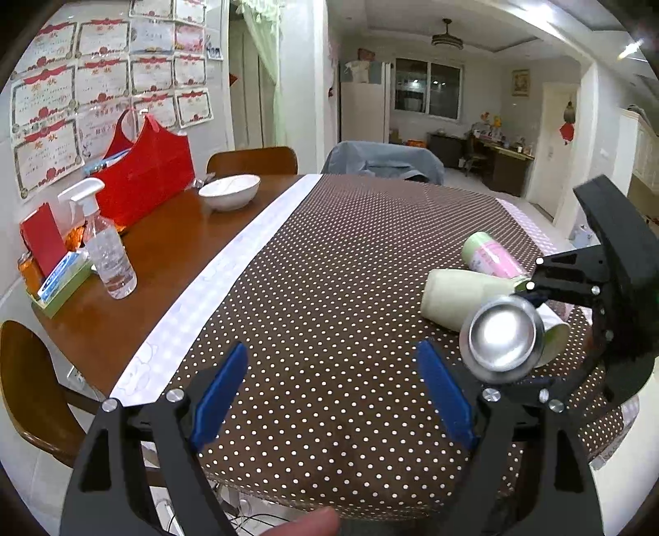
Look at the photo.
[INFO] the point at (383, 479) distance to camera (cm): 15.5
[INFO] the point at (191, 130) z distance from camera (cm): 98.2
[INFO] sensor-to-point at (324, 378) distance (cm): 23.9
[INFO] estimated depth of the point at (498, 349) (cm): 13.3
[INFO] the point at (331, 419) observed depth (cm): 20.5
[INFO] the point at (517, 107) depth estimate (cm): 272.9
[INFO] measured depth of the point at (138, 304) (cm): 31.9
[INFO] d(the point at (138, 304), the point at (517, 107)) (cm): 516.4
